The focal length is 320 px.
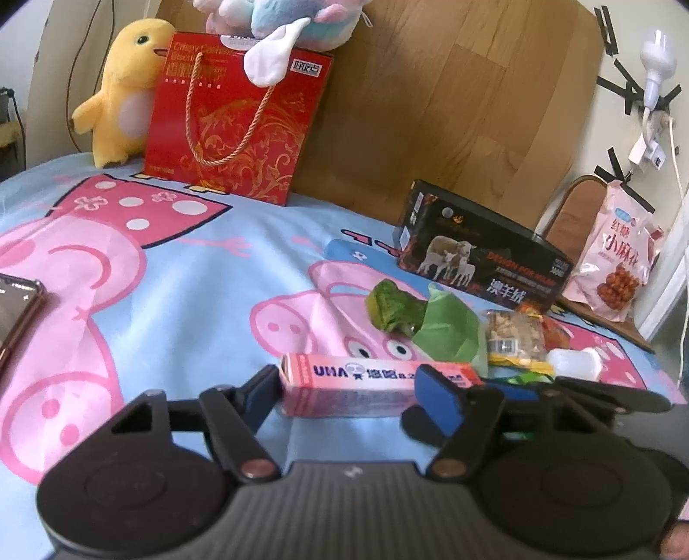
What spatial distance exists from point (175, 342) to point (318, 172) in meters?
0.38

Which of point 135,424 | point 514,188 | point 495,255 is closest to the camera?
point 135,424

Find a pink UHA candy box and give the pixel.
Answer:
(367, 384)

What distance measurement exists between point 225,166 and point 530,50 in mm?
478

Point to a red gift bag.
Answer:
(235, 124)

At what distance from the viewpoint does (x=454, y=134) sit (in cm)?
43.3

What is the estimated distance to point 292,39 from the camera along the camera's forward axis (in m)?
0.26

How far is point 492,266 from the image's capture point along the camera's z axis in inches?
12.48

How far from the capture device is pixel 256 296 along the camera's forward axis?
21.3cm

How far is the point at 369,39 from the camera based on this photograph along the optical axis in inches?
14.62

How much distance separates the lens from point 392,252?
365 mm

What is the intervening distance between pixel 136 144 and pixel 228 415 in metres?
0.44

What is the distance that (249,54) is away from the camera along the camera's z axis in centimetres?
26.8

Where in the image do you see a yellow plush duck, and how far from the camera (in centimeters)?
(120, 90), 28.7 centimeters

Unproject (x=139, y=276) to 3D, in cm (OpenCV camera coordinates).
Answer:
(-13.9, -0.4, 18.8)

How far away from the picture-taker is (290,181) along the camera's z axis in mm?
378

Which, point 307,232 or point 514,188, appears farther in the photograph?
point 514,188

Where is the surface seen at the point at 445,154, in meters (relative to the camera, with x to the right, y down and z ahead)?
(0.153, -0.193, 0.451)

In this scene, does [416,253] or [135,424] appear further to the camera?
[416,253]

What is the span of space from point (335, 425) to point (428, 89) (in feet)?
1.48

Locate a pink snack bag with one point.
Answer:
(614, 267)

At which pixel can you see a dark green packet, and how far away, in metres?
[393, 309], 0.230 metres
